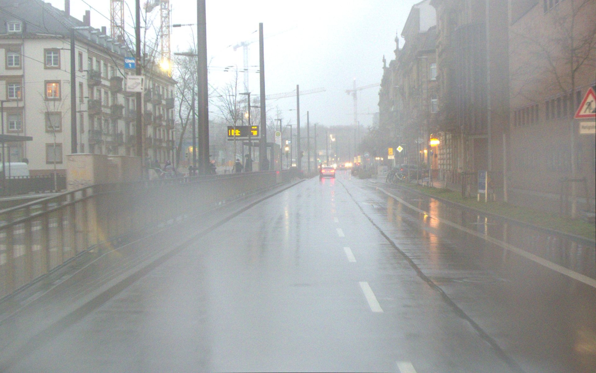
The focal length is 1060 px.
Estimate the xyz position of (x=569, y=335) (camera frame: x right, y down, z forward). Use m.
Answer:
(6.66, 3.70, 25.91)

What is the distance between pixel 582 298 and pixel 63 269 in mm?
17087

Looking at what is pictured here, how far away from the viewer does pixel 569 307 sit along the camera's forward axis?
2591 centimetres

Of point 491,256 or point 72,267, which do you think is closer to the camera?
point 72,267

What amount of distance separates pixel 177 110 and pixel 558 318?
11696 millimetres

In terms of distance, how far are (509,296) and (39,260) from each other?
17.1 meters

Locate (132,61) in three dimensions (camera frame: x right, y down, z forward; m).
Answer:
(-2.99, -2.21, 19.51)

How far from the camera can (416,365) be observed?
8.53m

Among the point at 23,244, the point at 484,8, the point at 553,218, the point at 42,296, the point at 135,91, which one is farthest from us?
the point at 484,8

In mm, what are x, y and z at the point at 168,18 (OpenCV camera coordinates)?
(-2358, -3009, 19684)

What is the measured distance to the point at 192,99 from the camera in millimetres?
19797

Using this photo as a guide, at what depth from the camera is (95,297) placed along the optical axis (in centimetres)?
1191

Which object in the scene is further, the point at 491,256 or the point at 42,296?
the point at 491,256

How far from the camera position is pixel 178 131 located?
19.8 meters

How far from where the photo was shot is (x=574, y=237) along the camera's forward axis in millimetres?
26121

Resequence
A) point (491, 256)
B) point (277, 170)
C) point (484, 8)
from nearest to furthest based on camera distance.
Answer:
1. point (491, 256)
2. point (277, 170)
3. point (484, 8)

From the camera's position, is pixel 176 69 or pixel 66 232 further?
pixel 176 69

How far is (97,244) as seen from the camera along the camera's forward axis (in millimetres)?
14295

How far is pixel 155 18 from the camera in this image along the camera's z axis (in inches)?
928

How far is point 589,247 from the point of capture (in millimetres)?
25919

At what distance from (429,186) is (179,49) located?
58.0m

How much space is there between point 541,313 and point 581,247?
189 cm

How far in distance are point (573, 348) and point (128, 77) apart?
13199 mm
